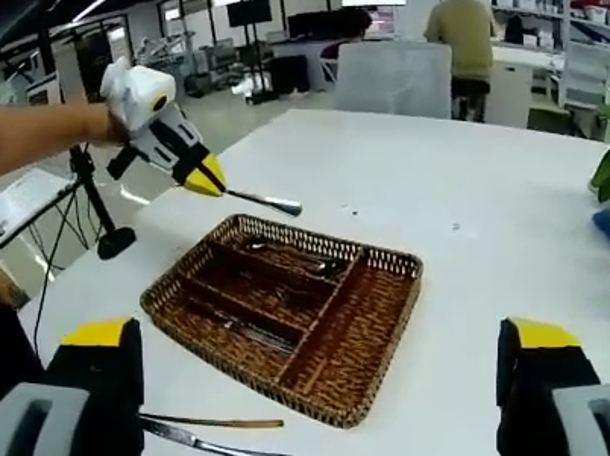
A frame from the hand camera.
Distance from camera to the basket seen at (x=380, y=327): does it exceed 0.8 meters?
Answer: no
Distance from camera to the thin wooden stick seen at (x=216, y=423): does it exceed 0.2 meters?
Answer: yes
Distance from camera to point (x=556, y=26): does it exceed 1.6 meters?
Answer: yes
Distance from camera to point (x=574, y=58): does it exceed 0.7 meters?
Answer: yes
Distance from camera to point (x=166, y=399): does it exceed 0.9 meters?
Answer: no
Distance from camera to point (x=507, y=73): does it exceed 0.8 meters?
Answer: yes
